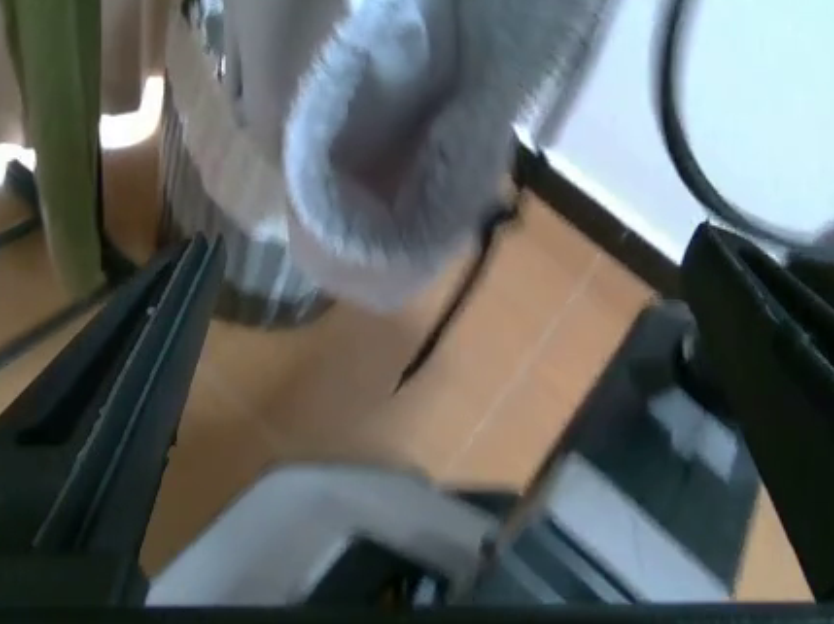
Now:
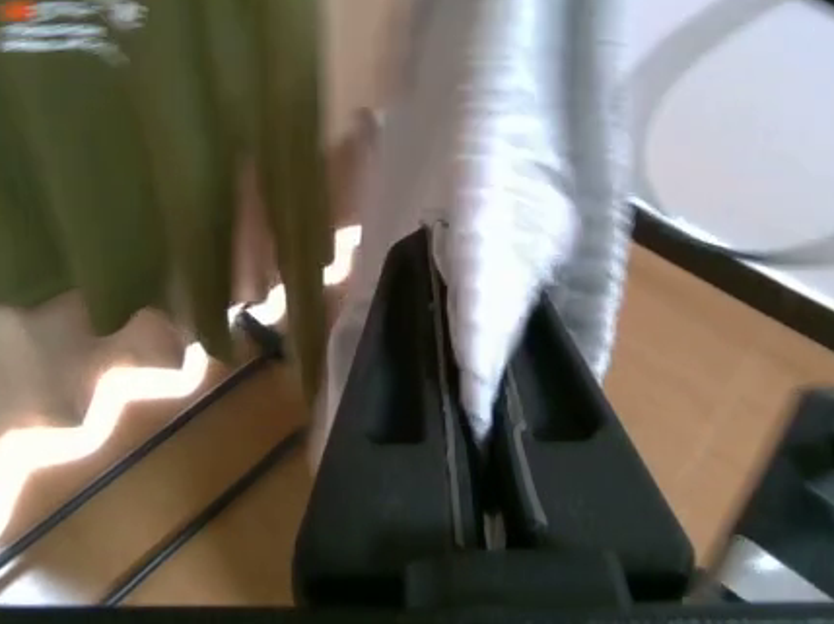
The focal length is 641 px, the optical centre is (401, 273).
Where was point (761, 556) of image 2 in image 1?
[590, 479]
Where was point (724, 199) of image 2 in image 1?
[580, 121]
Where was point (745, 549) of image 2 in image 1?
[574, 470]
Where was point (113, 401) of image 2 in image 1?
out of view
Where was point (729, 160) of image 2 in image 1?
[593, 79]
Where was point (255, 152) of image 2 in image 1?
out of view
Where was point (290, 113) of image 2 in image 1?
out of view
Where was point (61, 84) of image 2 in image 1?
out of view
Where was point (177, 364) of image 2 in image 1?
out of view
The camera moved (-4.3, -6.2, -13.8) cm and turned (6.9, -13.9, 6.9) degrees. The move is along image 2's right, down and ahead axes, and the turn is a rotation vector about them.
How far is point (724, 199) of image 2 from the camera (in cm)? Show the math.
In image 1: (580, 121)
Lens distortion: small
Corrected for the turn = (580, 121) rotated by (-6.9, 13.9, -6.9) degrees = (739, 158)
Parallax in y = 158 − 199 = -41 px
Pixels from centre = 158 − 273 = -115 px
Depth = (focal length × move down − pixels from centre × move ahead) / parallax = (641 × (-6.2) − (-115) × (-13.8)) / (-41) = (-3974.2 − 1587) / (-41) = -5561.2 / (-41) = 135.6 cm
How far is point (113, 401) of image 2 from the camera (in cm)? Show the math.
In image 1: out of view, so can't triangulate
Depth ≈ 107.6 cm
